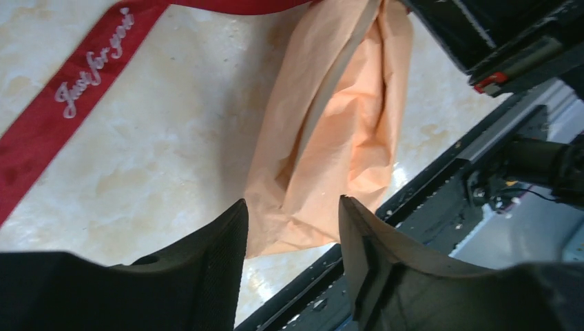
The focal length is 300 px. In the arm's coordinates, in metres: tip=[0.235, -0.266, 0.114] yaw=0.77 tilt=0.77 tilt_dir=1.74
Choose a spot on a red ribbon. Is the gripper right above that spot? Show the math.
Red ribbon: at (45, 125)
Going straight down, the gripper lands at: (258, 177)
Offset right in the picture ≈ -0.114 m
Offset up in the picture ≈ 0.035 m
Picture right, in the arm's axes = (cos(yaw), sin(yaw)) = (cos(0.77), sin(0.77)) = (0.718, 0.696)
Picture up, in the arm's axes = (-sin(yaw), cos(yaw)) = (-0.696, 0.718)
Move = offset right × picture right + offset up × picture up = -0.114 × (0.718, 0.696) + 0.035 × (-0.696, 0.718) = (-0.106, -0.054) m
Target = tip + move = (0.235, -0.266) + (-0.106, -0.054) = (0.129, -0.320) m
Length of the move = √((-0.106)² + (-0.054)²) = 0.119 m
Lined up (within 0.02 m)? 0.119 ≥ 0.02, so no
